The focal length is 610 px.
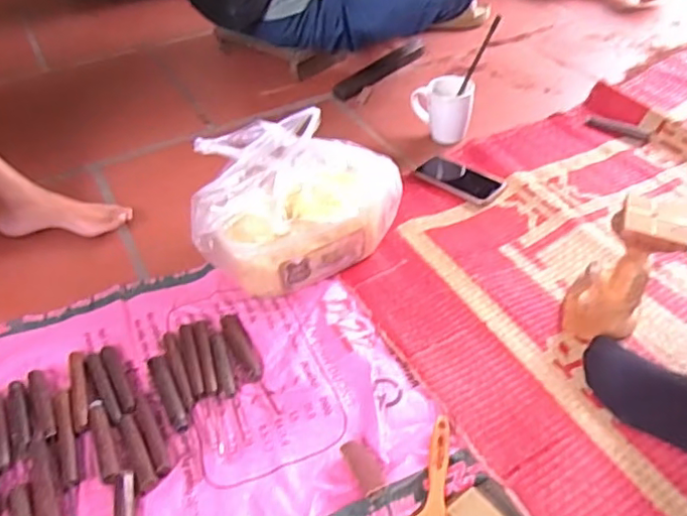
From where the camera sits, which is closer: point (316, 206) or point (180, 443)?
point (180, 443)

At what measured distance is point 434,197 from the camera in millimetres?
1017

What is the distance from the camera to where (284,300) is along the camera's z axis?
2.797 feet

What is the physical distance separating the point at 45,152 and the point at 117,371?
1.958 ft

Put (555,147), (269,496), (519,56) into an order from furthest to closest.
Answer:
(519,56) → (555,147) → (269,496)

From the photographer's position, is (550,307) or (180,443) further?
(550,307)

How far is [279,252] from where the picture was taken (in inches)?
32.40

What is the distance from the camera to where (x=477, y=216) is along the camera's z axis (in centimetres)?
98.1

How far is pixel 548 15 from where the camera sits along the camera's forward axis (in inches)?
63.36

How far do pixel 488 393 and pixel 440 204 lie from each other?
38.1cm

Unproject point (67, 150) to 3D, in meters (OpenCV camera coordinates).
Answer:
(-0.542, -0.211, 1.193)

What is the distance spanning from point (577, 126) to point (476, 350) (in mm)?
599

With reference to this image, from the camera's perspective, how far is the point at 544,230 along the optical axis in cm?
94.8

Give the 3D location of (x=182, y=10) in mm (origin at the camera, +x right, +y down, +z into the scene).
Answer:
(-510, -786, 1926)

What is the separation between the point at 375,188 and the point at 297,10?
0.614m

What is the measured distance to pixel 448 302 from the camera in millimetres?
829

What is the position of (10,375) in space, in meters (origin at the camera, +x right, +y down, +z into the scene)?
(-0.420, 0.148, 0.764)

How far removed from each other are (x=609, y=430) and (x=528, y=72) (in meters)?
0.929

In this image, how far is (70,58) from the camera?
5.347 feet

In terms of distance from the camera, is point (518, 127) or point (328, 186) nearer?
point (328, 186)

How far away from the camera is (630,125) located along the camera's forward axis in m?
1.135

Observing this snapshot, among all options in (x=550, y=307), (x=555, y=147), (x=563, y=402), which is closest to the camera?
(x=563, y=402)

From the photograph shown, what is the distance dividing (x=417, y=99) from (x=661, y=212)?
0.569 metres
